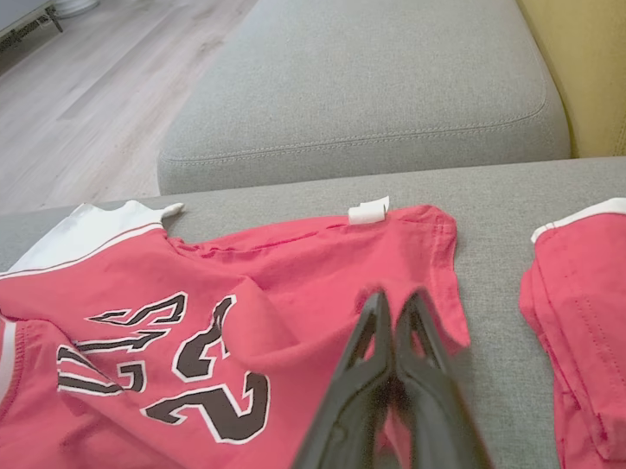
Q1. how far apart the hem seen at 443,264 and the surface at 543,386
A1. 0.101 metres

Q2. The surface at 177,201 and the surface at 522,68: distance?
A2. 0.448 metres

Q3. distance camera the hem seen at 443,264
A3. 0.279 metres

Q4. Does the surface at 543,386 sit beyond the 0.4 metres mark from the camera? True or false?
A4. false

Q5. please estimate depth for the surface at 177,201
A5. 0.468 metres

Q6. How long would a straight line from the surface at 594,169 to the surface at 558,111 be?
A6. 0.181 metres

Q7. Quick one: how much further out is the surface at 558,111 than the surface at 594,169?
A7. 0.146 metres

